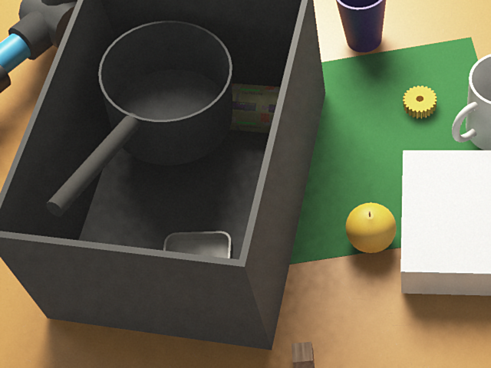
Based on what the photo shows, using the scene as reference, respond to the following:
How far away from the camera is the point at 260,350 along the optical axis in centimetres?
116.6

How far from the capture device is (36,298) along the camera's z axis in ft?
3.880

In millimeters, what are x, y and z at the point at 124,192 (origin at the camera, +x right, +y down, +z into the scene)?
(-168, 11, 1321)

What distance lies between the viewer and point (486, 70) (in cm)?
124.7

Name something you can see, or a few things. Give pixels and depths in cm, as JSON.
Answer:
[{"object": "pot", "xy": [159, 89], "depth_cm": 130.7}, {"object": "gear", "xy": [420, 102], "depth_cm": 131.2}]

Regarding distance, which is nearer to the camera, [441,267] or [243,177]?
[441,267]

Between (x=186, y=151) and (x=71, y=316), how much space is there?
10.07 inches

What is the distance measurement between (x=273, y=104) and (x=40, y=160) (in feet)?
1.070

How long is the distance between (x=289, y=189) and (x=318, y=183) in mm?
118

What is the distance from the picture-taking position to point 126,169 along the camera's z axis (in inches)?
52.80

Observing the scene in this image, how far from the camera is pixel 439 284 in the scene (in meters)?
1.146

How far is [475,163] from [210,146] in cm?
33.9

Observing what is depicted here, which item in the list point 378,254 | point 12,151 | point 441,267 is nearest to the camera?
point 441,267

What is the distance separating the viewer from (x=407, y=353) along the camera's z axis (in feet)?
3.728

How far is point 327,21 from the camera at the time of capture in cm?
144.1

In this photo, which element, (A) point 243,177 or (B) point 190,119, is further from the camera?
(A) point 243,177

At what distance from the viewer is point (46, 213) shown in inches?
46.63

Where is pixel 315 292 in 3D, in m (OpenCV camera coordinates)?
(0.089, 0.137, 1.198)
